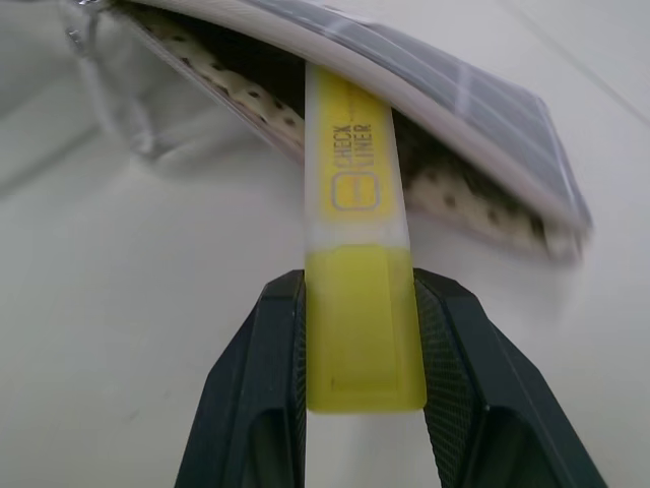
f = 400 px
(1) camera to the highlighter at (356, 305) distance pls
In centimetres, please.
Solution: 8.6cm
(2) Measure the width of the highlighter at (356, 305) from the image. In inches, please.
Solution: 0.9in
